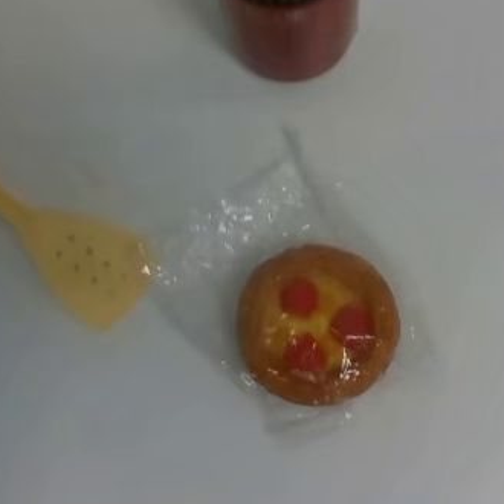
How far are the fingers' ends from the pastry, in centimetres? Number only.

29.2

